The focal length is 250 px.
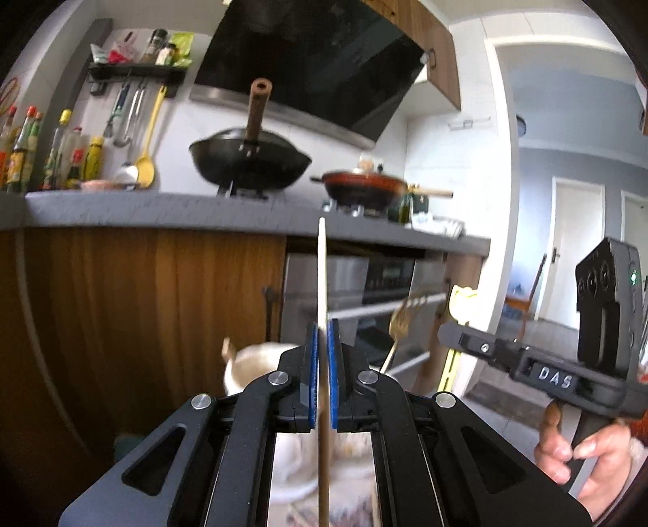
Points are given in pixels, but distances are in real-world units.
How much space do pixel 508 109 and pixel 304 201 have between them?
119.7 cm

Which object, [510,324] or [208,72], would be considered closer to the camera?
[208,72]

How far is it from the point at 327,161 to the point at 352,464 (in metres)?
1.135

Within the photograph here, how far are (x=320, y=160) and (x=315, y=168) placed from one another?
2.01 inches

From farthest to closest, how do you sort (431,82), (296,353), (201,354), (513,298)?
1. (513,298)
2. (431,82)
3. (201,354)
4. (296,353)

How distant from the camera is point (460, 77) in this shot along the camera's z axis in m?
0.984

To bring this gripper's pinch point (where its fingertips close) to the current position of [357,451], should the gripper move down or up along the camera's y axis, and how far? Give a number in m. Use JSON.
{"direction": "down", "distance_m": 0.137}

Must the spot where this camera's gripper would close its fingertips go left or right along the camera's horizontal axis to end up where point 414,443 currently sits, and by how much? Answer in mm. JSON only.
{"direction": "right", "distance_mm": 24}

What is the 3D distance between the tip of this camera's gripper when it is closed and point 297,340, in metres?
0.373

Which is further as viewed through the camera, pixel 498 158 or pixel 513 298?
pixel 513 298

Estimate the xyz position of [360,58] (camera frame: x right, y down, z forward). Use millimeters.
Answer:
(152, -873, 760)

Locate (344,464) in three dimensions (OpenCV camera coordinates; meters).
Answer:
(0.020, 0.199, 0.195)

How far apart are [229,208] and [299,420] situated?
1.040 ft

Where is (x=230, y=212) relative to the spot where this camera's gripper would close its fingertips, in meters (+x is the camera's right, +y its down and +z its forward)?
(-0.132, -0.112, 0.198)

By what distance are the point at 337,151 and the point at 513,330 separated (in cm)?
260.9

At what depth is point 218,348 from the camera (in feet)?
1.265

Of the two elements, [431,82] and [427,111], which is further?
[427,111]

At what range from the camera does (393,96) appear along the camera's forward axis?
94.9 centimetres

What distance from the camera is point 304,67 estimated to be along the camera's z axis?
0.734 m

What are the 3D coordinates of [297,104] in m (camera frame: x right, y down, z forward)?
(-0.111, -0.665, 0.857)

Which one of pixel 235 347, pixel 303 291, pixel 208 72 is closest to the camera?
pixel 235 347

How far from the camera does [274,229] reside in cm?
37.6

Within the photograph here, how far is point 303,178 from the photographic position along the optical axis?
104.5cm

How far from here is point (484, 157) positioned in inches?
38.88

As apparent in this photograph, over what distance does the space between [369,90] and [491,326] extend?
1286 millimetres

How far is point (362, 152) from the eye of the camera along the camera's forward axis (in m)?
1.204

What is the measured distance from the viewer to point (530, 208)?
2.405 metres
